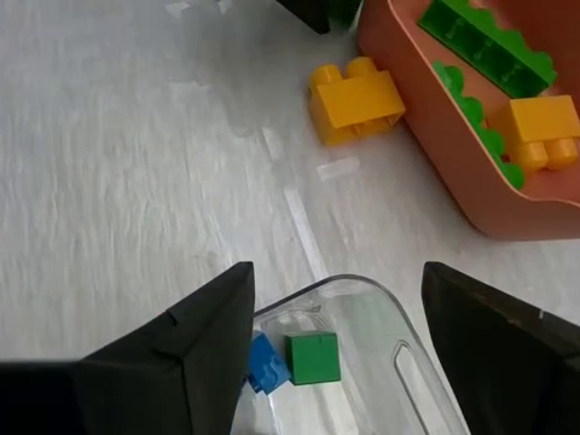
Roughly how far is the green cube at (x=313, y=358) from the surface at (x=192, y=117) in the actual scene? Around 204 millimetres
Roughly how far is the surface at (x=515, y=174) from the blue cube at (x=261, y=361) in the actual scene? Around 253 millimetres
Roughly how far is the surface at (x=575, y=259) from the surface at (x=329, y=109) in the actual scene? Around 255 millimetres
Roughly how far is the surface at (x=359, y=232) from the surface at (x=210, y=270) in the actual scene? Around 119 millimetres
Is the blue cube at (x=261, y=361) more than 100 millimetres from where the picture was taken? Yes
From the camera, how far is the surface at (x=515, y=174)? Around 321 millimetres
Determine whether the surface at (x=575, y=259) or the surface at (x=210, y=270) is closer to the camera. The surface at (x=210, y=270)
